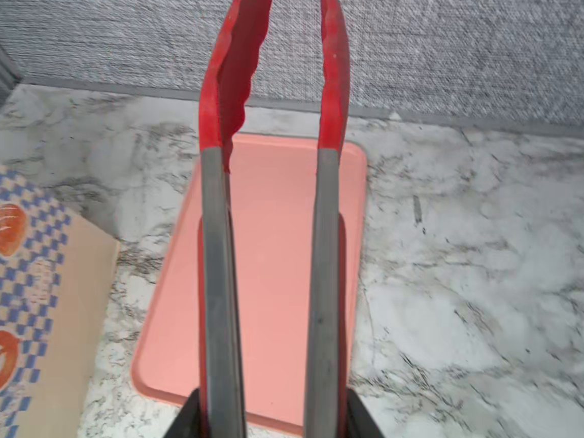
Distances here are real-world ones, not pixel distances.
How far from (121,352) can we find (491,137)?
60.6cm

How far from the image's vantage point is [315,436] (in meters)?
0.081

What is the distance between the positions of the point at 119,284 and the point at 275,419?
27.6 cm

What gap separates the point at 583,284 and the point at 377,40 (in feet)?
1.317

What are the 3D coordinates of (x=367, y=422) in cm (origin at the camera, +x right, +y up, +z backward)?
(1.7, -4.4, -8.0)

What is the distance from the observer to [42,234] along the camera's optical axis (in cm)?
36.1

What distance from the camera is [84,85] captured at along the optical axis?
26.45 inches

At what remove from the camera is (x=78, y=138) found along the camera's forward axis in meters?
0.608

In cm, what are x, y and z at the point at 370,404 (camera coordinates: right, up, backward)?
(8.8, -19.8, -39.7)

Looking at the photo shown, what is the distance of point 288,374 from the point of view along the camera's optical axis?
413 mm

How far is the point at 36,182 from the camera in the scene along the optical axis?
572mm

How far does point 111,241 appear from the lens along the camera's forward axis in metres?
0.482

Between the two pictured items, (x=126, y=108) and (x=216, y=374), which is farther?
(x=126, y=108)

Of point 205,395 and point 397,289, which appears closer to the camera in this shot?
point 205,395

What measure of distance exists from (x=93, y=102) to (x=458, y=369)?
2.404 feet

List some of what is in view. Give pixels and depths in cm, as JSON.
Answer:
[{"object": "pink tray", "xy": [272, 237], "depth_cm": 49.0}]

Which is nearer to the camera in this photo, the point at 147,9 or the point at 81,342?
the point at 81,342

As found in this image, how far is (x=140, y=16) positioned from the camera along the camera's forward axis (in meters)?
0.552
